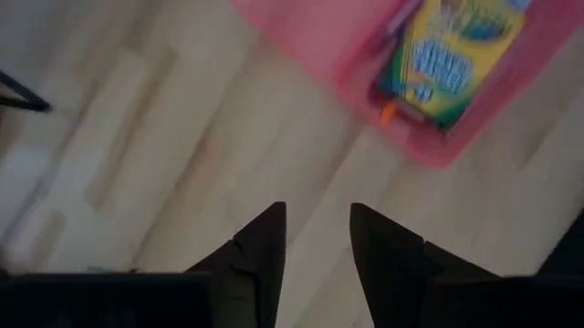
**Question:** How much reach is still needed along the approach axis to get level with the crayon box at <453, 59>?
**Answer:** 15.8 centimeters

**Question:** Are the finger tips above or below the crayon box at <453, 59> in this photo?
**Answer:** Below

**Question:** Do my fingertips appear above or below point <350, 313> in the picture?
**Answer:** Above

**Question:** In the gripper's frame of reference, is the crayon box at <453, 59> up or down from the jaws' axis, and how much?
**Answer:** Up by 5.6 centimeters

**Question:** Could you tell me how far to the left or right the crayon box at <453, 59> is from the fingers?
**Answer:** Right by 11.9 centimeters

